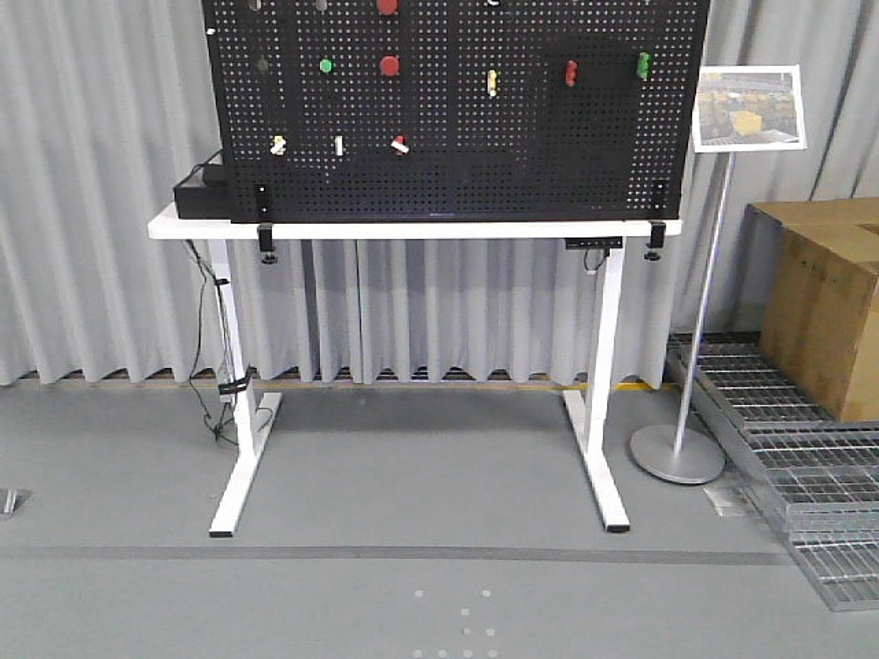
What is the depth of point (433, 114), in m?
1.425
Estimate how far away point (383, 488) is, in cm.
201.2
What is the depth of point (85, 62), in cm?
204.7
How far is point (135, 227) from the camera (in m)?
2.334
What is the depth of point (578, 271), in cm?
227.5
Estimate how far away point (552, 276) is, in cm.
228.3
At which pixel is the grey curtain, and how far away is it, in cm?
(102, 102), 210.7 cm
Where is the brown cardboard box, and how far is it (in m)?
(812, 264), 1.944 m
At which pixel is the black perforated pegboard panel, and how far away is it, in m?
(352, 111), 1.385 m
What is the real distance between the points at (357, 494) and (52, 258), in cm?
137.9
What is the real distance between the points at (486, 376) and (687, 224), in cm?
86.5
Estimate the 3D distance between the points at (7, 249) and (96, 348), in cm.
43.2
